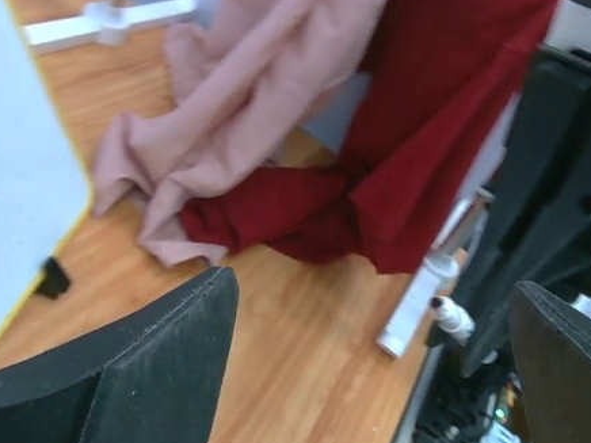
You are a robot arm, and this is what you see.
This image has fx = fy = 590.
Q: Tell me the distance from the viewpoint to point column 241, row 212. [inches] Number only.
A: 24.3
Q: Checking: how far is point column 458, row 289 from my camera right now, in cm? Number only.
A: 22.9
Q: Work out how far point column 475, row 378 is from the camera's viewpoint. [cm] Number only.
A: 61.5
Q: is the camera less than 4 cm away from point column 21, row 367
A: No.
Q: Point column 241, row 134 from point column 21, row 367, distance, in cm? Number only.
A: 44.3
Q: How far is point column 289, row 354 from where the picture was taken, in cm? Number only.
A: 56.0
